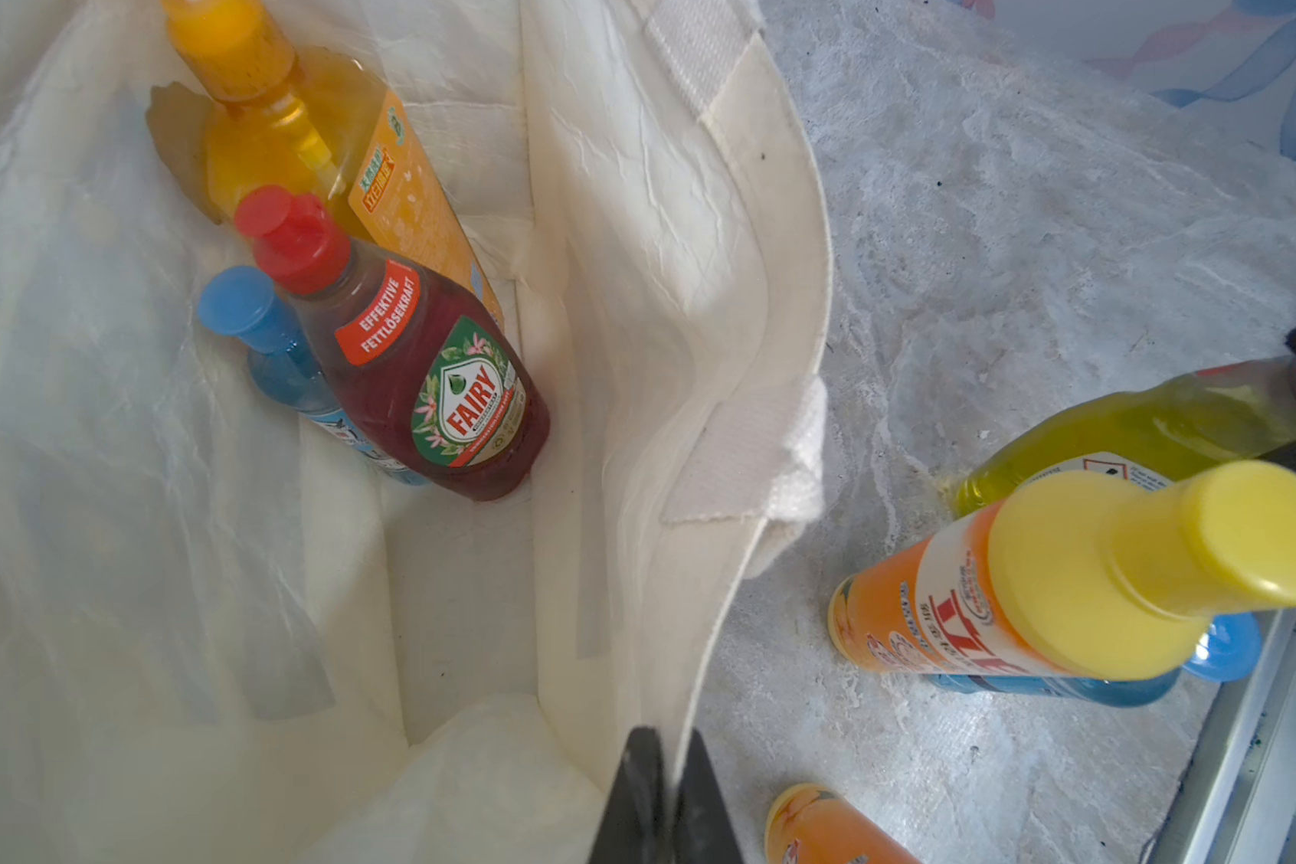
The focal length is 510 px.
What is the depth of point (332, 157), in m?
0.21
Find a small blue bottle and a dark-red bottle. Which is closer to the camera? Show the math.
Small blue bottle: at (240, 310), depth ~ 21.1 cm
Dark-red bottle: at (429, 381), depth ~ 23.9 cm
Compare the depths: 21.1 < 23.9
Closer: small blue bottle
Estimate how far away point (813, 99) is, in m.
0.45
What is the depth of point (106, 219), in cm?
18.2
